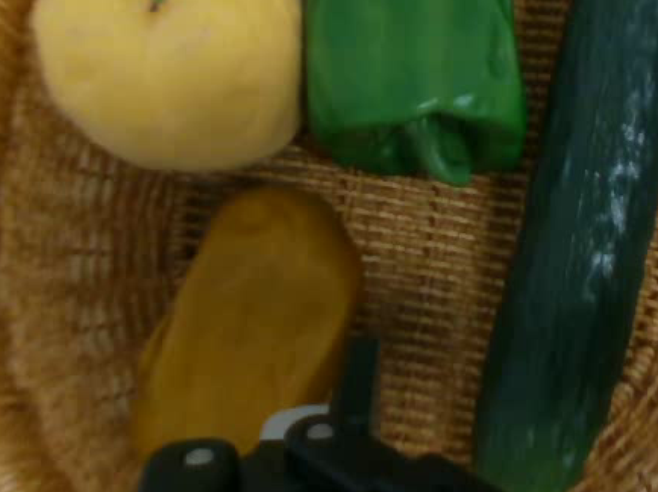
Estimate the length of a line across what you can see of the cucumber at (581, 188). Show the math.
Real size: about 3.7 cm
Endpoints: (533, 177), (657, 206)
Apparent size = sqrt((657 - 533)^2 + (206 - 177)^2) = 127 px
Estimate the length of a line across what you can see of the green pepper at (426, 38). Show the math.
Real size: about 5.8 cm
Endpoints: (305, 38), (514, 38)
Apparent size = 514 - 305 = 209 px
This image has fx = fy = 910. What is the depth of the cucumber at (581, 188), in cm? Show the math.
Distance = focal length * real size / apparent size = 910 * 3.7 / 127 = 26.5 cm
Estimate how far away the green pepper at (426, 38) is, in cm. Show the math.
Distance = focal length * real size / apparent size = 910 * 5.8 / 209 = 25.3 cm
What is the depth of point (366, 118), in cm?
25.1
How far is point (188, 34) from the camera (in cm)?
24.8
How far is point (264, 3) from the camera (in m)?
0.25
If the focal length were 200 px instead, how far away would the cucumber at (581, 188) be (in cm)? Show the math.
Distance = focal length * real size / apparent size = 200 * 3.7 / 127 = 5.8 cm
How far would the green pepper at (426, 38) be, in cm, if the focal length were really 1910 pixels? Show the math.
Distance = focal length * real size / apparent size = 1910 * 5.8 / 209 = 53.0 cm
